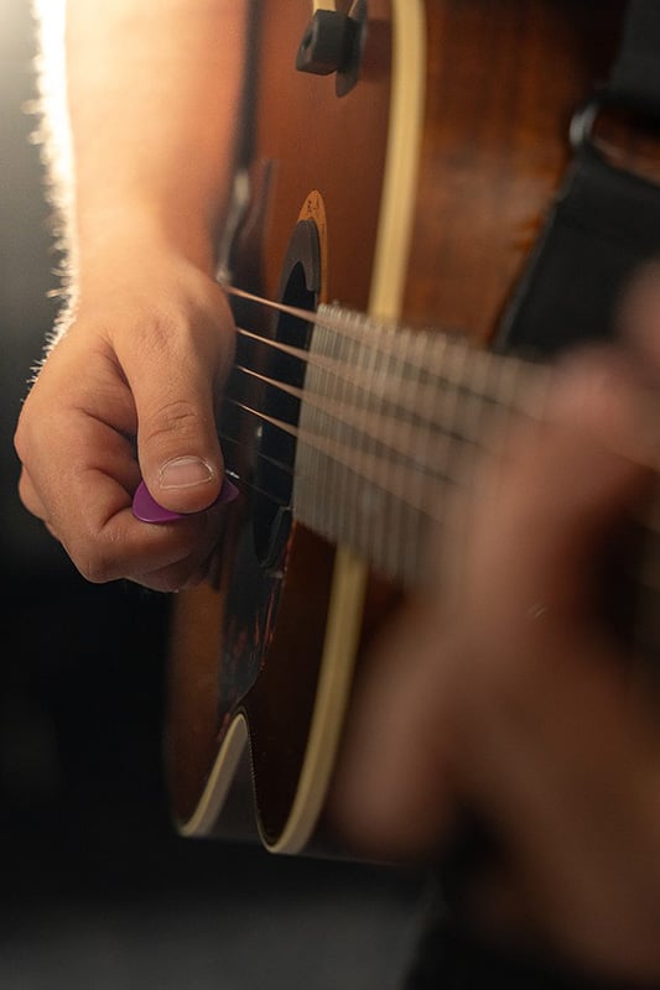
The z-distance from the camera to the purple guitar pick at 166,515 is 393 mm.
